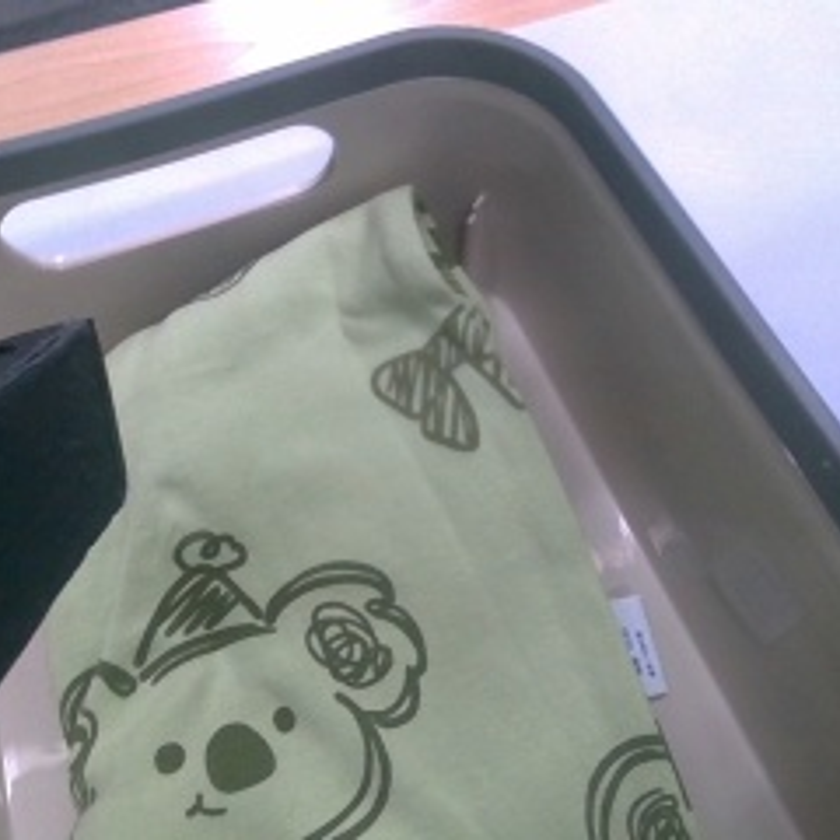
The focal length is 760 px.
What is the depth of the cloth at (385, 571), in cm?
16.8
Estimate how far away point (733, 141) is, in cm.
28.9
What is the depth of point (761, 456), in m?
0.146
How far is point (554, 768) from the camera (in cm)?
15.7
